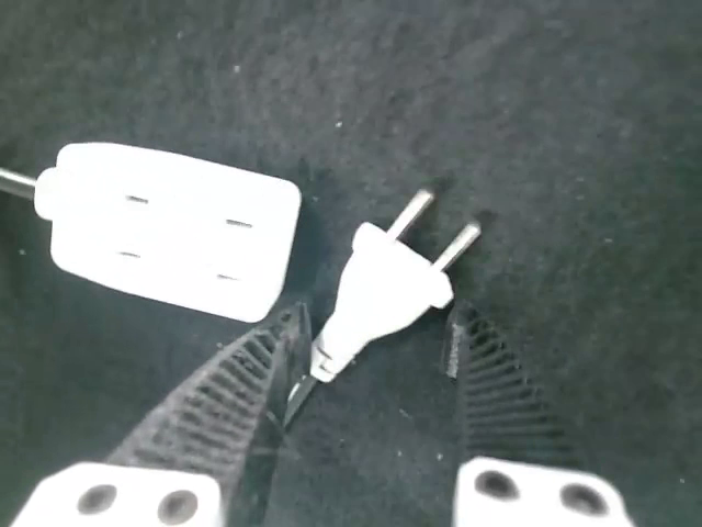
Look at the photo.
The distance from the camera to the black table @ [570, 99] comes out to 4.4 inches.
The distance from the camera to the white two-prong plug @ [384, 288] comes out to 4.5 inches.
The distance from the camera to the white rectangular outlet block @ [170, 230] comes out to 4.1 inches.
